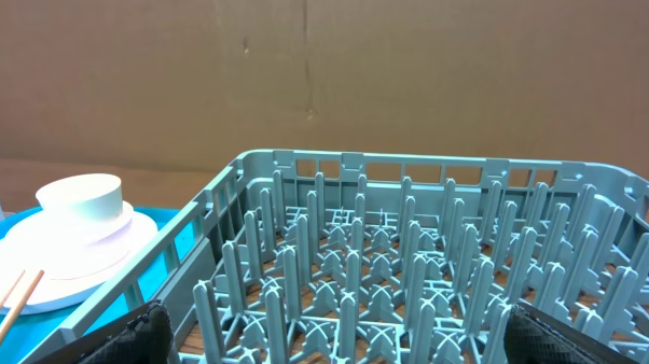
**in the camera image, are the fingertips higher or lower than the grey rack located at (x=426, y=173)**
Lower.

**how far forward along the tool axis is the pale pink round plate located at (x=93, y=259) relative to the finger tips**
22.7 centimeters.

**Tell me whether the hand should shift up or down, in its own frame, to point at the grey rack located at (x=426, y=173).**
Down.

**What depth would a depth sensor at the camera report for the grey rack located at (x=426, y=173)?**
49.2 centimeters.

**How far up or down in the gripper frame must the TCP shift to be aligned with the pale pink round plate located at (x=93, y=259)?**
Down 14.3 centimeters.

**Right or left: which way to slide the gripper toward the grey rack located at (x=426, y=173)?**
Right.

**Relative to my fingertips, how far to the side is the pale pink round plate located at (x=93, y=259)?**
Left 25.6 centimeters.

